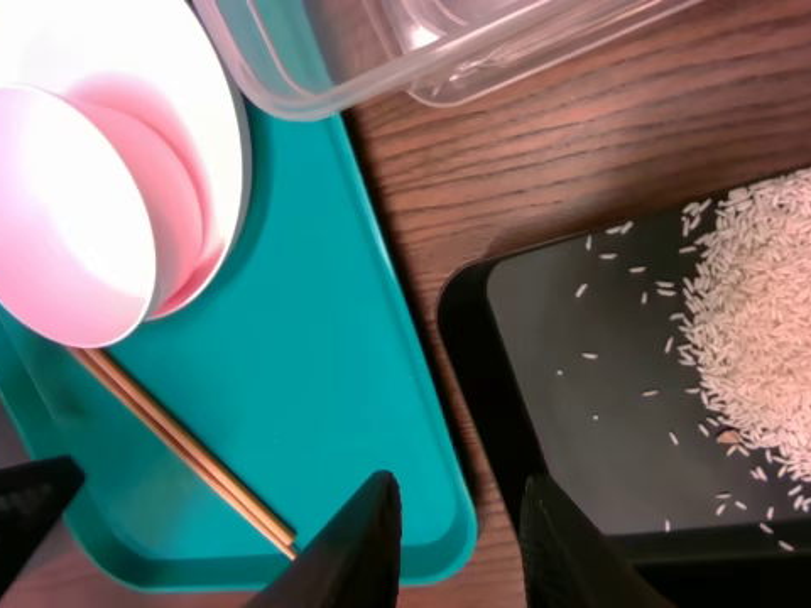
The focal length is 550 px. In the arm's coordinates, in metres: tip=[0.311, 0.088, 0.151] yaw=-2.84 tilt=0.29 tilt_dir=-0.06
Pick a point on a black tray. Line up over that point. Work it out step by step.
Black tray: pixel (521, 330)
Where the gripper would land: (556, 272)
Error right in the image ≈ -0.014 m
Error up in the image ≈ -0.028 m
Image right, in the arm's axes = (cos(yaw), sin(yaw)) = (cos(-2.84), sin(-2.84)) = (-0.955, -0.297)
Image up, in the arm's axes = (-sin(yaw), cos(yaw)) = (0.297, -0.955)
Move = error right × image right + error up × image up = -0.014 × (-0.955, -0.297) + (-0.028) × (0.297, -0.955) = (0.005, 0.031) m
Target = tip + move = (0.311, 0.088) + (0.005, 0.031) = (0.316, 0.119) m
Distance to move = √(0.005² + 0.031²) = 0.031 m
Lined up before the move (within 0.02 m)? 0.031 ≥ 0.02, so no
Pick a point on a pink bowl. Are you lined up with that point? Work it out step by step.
Pink bowl: pixel (70, 217)
Where the gripper would land: (556, 272)
Error right in the image ≈ -0.263 m
Error up in the image ≈ 0.011 m
Image right, in the arm's axes = (cos(yaw), sin(yaw)) = (cos(-2.84), sin(-2.84)) = (-0.955, -0.297)
Image up, in the arm's axes = (-sin(yaw), cos(yaw)) = (0.297, -0.955)
Move = error right × image right + error up × image up = -0.263 × (-0.955, -0.297) + 0.011 × (0.297, -0.955) = (0.254, 0.068) m
Target = tip + move = (0.311, 0.088) + (0.254, 0.068) = (0.565, 0.156) m
Distance to move = √(0.254² + 0.068²) = 0.263 m
Lined up (within 0.02 m)? 0.263 ≥ 0.02, so no
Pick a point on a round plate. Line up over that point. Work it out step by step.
Round plate: pixel (119, 53)
Where the gripper would land: (556, 272)
Error right in the image ≈ -0.212 m
Error up in the image ≈ 0.091 m
Image right, in the arm's axes = (cos(yaw), sin(yaw)) = (cos(-2.84), sin(-2.84)) = (-0.955, -0.297)
Image up, in the arm's axes = (-sin(yaw), cos(yaw)) = (0.297, -0.955)
Move = error right × image right + error up × image up = -0.212 × (-0.955, -0.297) + 0.091 × (0.297, -0.955) = (0.229, -0.024) m
Target = tip + move = (0.311, 0.088) + (0.229, -0.024) = (0.540, 0.064) m
Distance to move = √(0.229² + (-0.024)²) = 0.230 m
Lined up before the move (within 0.02 m)? 0.230 ≥ 0.02, so no
